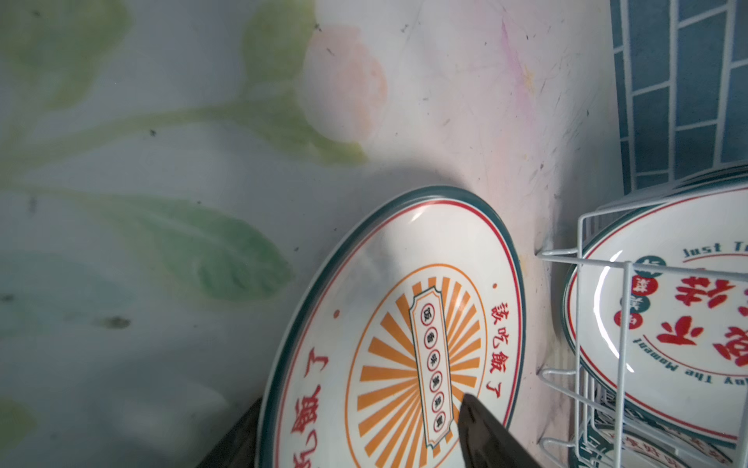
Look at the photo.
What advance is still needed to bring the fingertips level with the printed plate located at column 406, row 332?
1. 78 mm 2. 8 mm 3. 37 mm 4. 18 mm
3
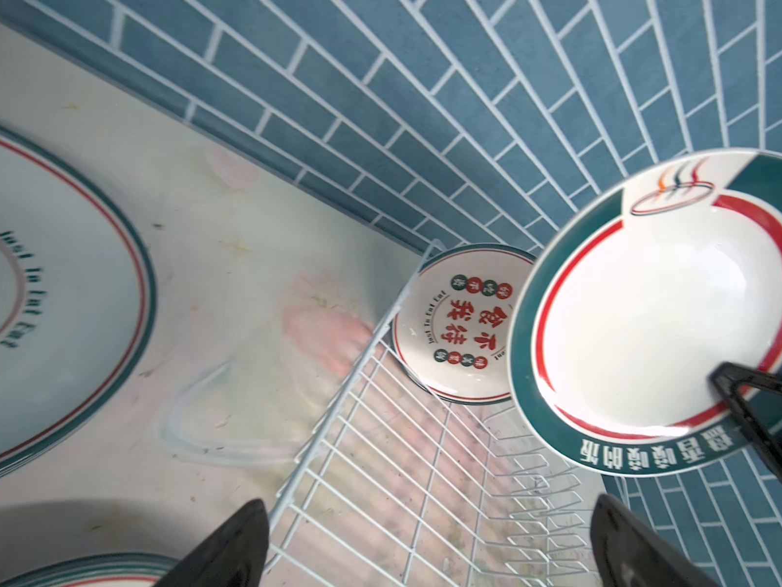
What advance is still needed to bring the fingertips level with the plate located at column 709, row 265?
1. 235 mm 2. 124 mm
2
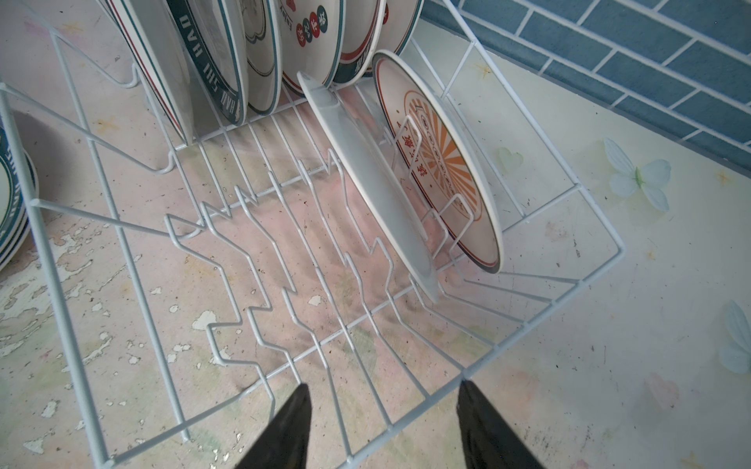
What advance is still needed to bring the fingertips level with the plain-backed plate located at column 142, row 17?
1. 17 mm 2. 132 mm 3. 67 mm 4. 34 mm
2
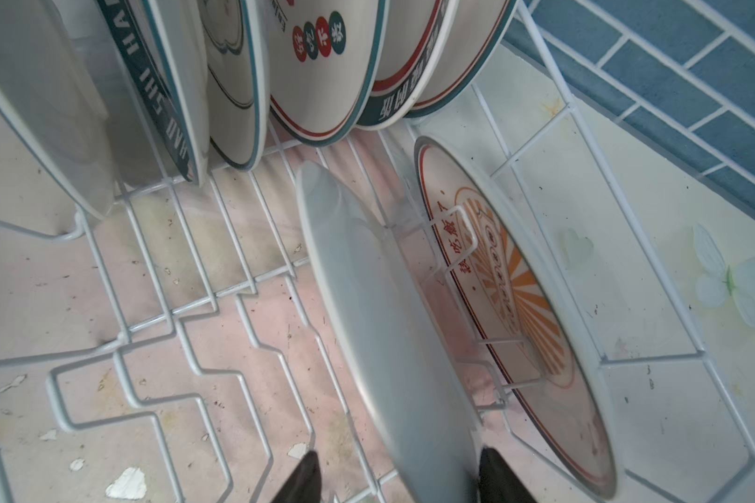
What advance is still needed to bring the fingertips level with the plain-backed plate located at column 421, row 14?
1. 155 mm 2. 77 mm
1
